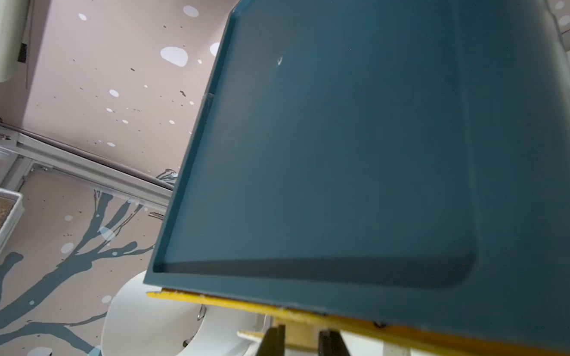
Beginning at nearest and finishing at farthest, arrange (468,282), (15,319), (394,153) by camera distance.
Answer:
(468,282) → (394,153) → (15,319)

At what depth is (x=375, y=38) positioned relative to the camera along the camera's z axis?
0.301 ft

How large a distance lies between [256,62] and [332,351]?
0.462 ft

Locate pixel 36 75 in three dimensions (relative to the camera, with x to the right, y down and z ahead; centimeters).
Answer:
(-34.5, -13.4, 41.9)

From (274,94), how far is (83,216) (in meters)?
0.59

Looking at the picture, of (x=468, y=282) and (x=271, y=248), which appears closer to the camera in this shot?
(x=468, y=282)

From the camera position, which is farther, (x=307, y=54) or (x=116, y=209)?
(x=116, y=209)

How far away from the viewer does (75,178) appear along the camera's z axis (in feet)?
1.89

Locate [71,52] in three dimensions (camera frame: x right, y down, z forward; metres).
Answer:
(-0.272, -0.150, 0.383)

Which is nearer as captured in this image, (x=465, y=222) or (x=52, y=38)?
(x=465, y=222)

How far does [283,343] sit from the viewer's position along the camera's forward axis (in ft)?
0.28

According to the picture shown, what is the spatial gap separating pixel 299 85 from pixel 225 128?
0.203ft

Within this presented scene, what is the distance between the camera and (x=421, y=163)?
0.06 meters

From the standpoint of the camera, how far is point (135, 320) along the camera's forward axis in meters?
0.40

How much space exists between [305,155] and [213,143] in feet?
0.30

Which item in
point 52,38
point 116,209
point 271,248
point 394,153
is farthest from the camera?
point 116,209

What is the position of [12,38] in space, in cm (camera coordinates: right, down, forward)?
(-14.8, -7.1, 16.4)

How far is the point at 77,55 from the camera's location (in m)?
0.39

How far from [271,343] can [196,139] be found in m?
0.14

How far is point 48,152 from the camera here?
0.54 metres

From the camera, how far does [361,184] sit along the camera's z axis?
7.4cm

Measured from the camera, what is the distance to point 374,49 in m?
0.09

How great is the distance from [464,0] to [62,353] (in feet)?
2.24
